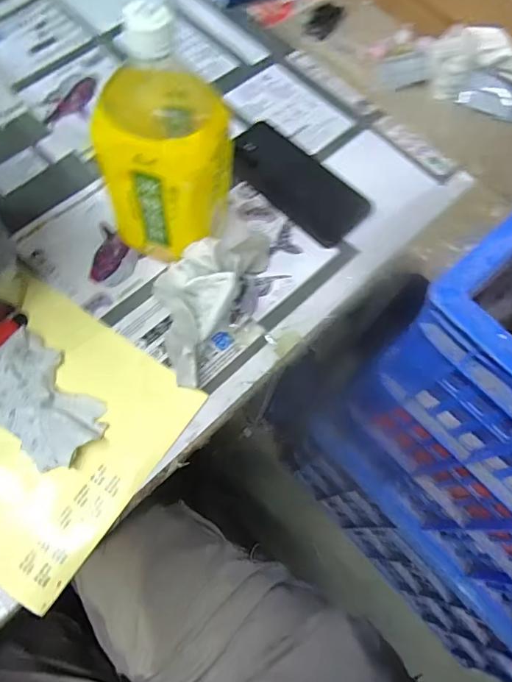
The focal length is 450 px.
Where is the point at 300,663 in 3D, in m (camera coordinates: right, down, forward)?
(0.042, 0.312, 0.416)

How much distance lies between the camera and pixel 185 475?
3.720 feet

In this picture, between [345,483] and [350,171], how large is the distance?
1.840 feet

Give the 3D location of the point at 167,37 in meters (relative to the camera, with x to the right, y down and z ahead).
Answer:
(-0.056, -0.186, 0.284)

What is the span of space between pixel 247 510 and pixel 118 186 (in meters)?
0.965

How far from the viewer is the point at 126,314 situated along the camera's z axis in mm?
411

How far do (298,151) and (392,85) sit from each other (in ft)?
0.545

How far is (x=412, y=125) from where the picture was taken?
0.583 m

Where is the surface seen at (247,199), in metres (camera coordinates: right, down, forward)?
(-0.011, -0.147, 0.478)

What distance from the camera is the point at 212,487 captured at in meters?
1.146

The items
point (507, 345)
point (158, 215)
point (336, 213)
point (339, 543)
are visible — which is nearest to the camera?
point (507, 345)

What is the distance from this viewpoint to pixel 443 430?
0.473m

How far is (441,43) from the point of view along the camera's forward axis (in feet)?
1.830

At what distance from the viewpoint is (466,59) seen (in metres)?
0.544

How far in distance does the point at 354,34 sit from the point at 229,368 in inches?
19.09

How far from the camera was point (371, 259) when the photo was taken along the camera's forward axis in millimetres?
458

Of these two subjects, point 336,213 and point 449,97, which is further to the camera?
point 449,97

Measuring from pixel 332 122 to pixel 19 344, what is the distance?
1.371ft

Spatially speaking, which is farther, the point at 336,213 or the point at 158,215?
the point at 336,213

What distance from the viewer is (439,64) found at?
0.551 meters

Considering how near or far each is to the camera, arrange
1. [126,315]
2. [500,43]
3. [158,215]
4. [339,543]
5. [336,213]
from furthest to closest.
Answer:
[339,543] → [500,43] → [336,213] → [126,315] → [158,215]

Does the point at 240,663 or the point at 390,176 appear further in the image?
the point at 390,176

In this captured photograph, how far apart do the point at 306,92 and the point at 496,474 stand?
18.60 inches
